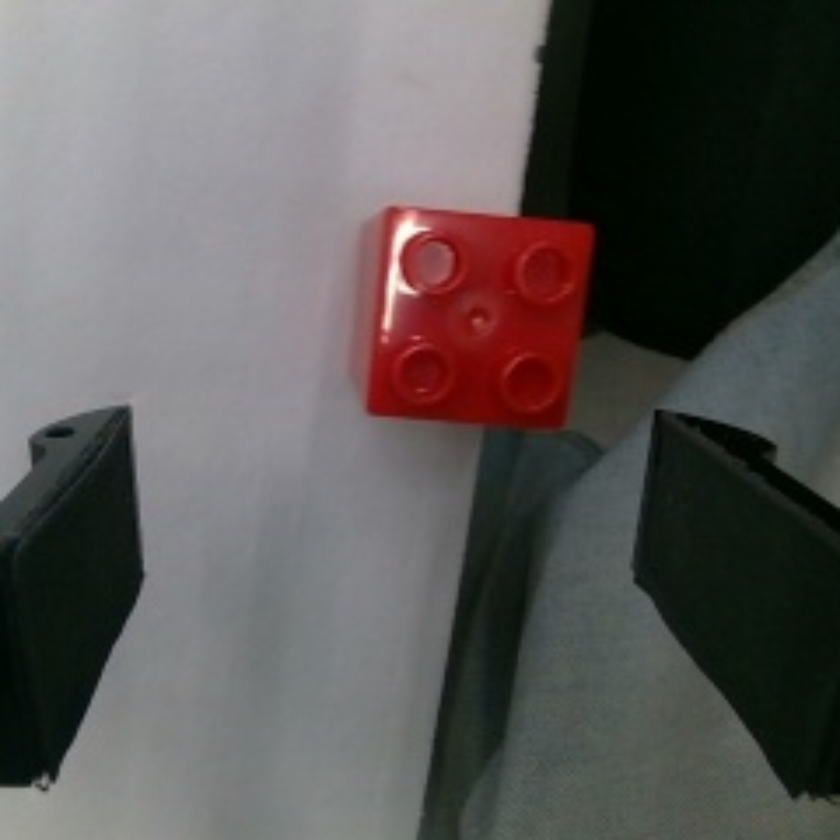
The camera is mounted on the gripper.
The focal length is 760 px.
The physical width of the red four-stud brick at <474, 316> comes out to 3.1cm.
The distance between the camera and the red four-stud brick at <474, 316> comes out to 11.3cm.
